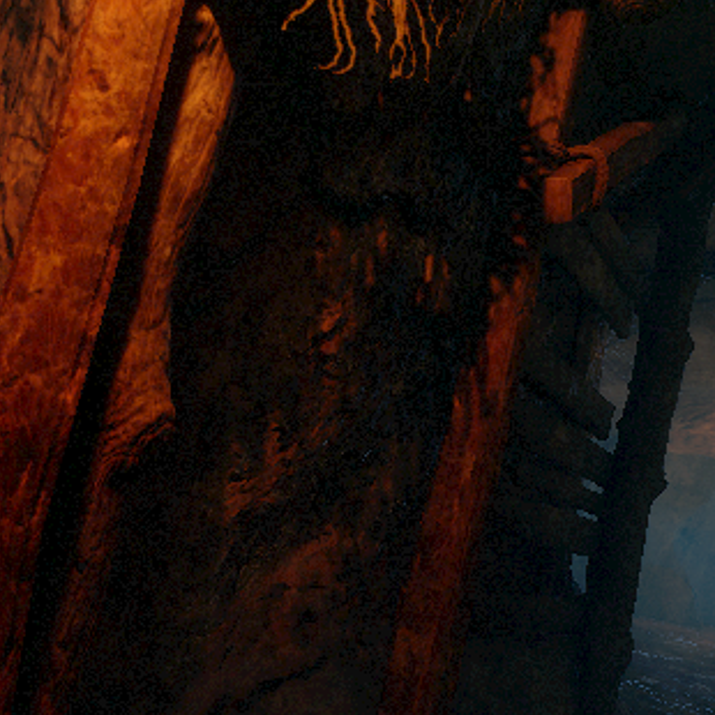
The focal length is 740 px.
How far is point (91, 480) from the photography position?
1824 millimetres

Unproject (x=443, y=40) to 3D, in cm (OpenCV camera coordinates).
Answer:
(35, -128, 322)

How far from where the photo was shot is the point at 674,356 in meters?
5.26

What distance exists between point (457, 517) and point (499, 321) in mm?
854

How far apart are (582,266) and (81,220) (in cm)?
321

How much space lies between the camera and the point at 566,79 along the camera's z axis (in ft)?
11.0

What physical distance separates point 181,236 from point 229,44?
55cm

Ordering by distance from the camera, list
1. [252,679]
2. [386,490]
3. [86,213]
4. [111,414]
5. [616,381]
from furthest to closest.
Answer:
1. [616,381]
2. [386,490]
3. [252,679]
4. [111,414]
5. [86,213]

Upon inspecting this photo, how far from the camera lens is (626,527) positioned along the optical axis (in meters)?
5.06

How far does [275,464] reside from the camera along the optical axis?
315 centimetres

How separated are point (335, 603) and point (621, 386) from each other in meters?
11.7

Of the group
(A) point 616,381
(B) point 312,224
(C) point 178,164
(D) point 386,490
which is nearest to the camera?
(C) point 178,164

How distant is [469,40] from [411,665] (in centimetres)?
236

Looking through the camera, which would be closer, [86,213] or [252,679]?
[86,213]

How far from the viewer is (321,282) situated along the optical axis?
300cm

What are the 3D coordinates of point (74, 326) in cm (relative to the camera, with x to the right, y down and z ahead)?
(-64, -6, 167)

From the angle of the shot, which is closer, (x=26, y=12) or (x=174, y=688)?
(x=174, y=688)

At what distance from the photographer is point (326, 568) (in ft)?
12.3

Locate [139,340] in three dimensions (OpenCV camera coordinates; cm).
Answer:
(-57, -4, 192)

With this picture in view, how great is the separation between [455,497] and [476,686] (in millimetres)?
1981

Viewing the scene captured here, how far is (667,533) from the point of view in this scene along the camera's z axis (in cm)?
2227

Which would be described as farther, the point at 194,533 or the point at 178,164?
the point at 194,533

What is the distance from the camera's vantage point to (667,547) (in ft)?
72.4
